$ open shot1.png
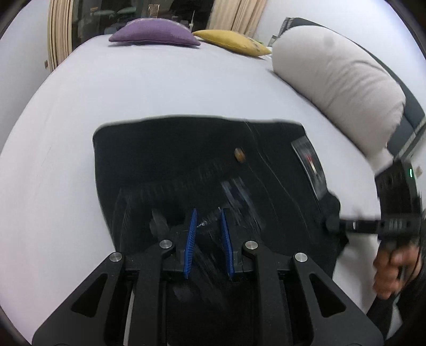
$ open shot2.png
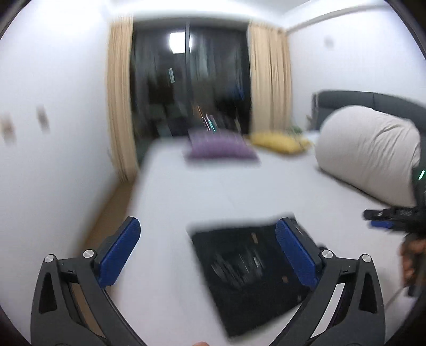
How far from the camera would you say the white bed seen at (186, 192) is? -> about 20.9 inches
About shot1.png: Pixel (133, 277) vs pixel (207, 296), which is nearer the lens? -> pixel (133, 277)
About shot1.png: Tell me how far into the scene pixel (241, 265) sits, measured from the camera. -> about 2.7 inches
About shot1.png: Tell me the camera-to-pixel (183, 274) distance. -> about 2.6 inches
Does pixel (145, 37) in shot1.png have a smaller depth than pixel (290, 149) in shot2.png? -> yes
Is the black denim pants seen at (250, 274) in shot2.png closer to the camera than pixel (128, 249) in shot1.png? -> no
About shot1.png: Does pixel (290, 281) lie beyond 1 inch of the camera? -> yes
